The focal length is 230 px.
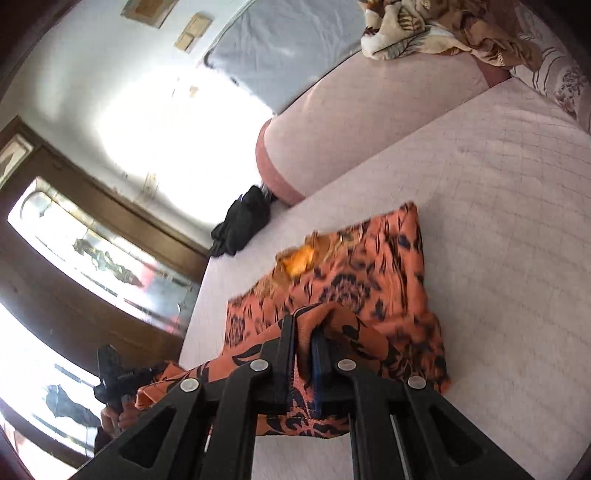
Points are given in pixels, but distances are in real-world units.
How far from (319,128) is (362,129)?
0.110 metres

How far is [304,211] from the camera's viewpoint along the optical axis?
0.565 m

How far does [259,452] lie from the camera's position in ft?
0.859

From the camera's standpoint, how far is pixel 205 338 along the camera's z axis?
627 mm

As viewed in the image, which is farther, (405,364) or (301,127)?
(301,127)

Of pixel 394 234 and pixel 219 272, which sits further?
pixel 219 272

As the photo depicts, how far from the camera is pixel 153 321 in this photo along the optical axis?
1012mm

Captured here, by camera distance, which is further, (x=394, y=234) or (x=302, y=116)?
(x=302, y=116)

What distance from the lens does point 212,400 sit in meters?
0.063

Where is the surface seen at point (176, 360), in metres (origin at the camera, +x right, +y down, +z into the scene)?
(-0.676, 0.556, 1.029)

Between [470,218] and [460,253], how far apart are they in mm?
51

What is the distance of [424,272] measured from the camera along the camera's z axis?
0.805 feet

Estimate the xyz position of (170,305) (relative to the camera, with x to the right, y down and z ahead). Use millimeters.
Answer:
(-730, 258, 1122)

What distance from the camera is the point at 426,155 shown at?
329mm

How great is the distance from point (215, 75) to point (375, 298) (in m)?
0.925

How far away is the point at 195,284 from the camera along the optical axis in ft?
4.174

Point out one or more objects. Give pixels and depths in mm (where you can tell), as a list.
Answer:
- orange floral garment (369, 281): 278 mm
- bed (499, 229)

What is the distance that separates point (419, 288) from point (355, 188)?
0.294 meters
